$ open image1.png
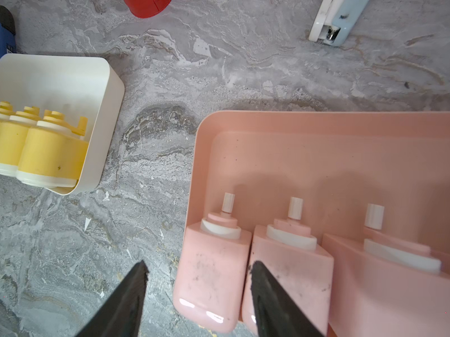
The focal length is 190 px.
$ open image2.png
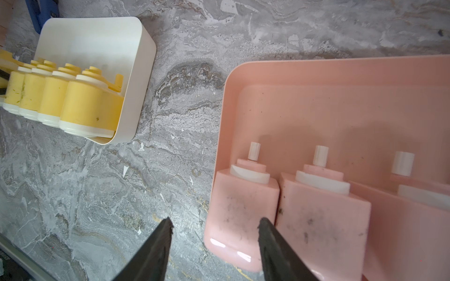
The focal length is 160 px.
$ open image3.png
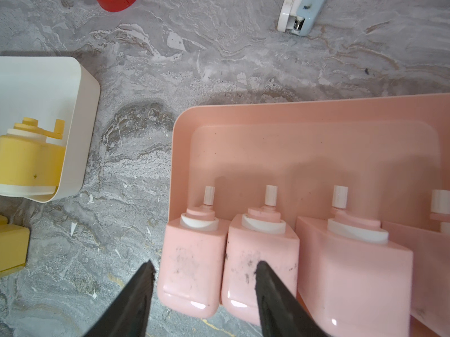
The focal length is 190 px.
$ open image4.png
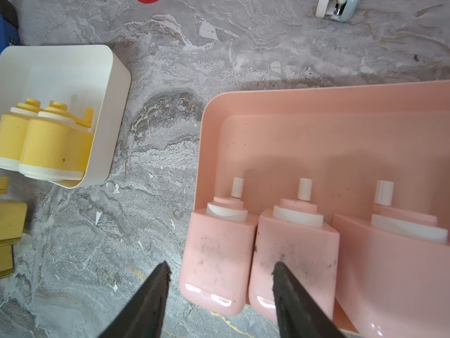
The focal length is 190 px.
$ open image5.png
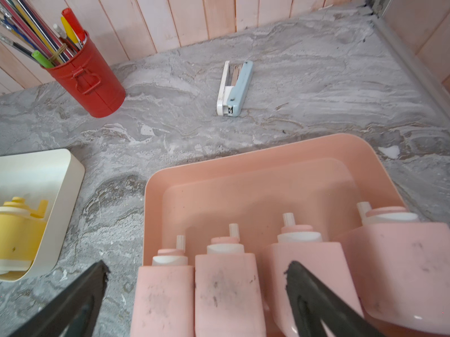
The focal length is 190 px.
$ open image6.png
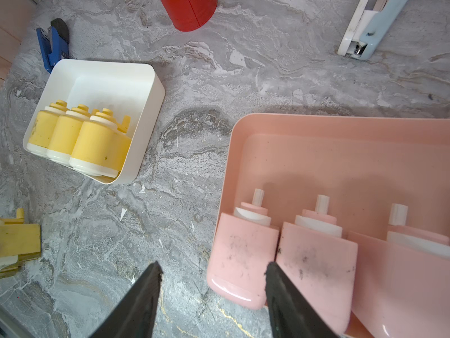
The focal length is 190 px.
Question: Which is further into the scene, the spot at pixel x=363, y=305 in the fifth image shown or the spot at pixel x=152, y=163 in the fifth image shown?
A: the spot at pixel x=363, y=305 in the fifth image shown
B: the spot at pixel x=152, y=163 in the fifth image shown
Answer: B

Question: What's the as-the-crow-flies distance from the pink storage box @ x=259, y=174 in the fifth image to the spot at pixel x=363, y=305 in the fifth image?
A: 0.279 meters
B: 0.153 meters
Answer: B

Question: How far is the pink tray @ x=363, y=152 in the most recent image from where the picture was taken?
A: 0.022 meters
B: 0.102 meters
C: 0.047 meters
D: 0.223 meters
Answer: D

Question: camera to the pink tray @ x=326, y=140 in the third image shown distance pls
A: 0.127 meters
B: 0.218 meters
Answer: B

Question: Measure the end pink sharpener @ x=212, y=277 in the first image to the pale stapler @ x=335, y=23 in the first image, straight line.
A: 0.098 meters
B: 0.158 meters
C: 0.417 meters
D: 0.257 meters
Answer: D

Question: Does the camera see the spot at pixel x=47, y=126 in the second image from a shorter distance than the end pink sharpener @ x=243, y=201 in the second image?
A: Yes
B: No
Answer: B

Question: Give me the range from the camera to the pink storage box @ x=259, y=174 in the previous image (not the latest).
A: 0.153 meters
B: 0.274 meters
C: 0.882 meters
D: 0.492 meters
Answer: B

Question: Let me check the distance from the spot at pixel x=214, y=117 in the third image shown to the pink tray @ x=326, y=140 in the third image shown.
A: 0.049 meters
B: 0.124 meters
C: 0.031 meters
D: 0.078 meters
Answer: B

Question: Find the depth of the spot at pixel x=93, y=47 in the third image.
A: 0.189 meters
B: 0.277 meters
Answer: B

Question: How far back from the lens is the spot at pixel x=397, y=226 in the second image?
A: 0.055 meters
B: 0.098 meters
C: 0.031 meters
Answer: B

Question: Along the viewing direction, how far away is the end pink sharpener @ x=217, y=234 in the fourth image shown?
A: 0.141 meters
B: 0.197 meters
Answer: A

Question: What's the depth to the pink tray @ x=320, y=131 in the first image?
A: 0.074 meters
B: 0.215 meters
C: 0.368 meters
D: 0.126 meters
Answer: B

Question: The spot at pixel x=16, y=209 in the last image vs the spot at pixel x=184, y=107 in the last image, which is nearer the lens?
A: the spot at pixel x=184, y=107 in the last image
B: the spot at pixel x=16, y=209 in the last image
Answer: A

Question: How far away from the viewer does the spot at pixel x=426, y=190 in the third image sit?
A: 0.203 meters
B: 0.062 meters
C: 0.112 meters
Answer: A

